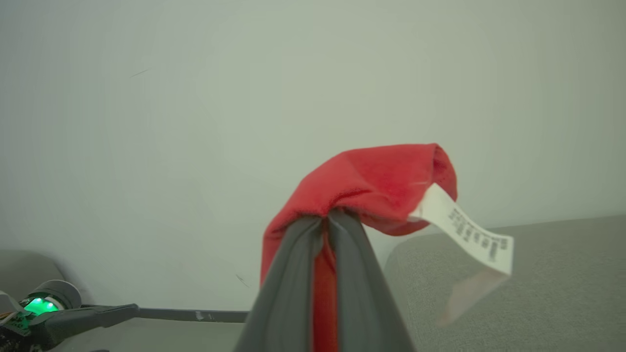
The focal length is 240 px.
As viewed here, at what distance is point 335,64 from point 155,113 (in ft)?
1.53

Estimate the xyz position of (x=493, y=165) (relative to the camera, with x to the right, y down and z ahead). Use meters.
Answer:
(0.378, -0.017, 0.507)

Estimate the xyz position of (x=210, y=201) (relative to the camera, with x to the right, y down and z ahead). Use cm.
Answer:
(-28.3, 7.8, 66.5)

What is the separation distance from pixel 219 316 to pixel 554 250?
0.88 meters

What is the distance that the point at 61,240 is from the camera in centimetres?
81.2

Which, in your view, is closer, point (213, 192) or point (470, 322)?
point (470, 322)

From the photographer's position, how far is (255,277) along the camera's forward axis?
2.365 ft

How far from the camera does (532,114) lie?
462 mm

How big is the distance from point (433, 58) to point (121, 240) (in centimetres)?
100.6

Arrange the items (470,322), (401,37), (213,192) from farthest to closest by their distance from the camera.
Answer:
(213,192) → (401,37) → (470,322)

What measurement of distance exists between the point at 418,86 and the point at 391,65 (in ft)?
0.23

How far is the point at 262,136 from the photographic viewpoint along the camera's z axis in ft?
1.92

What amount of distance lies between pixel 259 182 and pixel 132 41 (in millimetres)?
450

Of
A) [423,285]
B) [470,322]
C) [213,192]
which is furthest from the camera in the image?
[213,192]

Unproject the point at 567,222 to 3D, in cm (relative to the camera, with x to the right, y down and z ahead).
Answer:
(45.6, 9.0, 42.0)

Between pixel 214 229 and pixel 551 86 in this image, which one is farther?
pixel 214 229

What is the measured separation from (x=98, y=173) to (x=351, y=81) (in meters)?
0.77

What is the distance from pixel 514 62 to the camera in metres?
0.45

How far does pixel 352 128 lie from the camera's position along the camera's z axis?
1.781 ft

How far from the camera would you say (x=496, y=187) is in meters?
0.52

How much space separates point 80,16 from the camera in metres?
0.56

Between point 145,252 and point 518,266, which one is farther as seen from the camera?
point 145,252

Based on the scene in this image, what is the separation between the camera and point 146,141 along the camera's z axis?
2.101ft
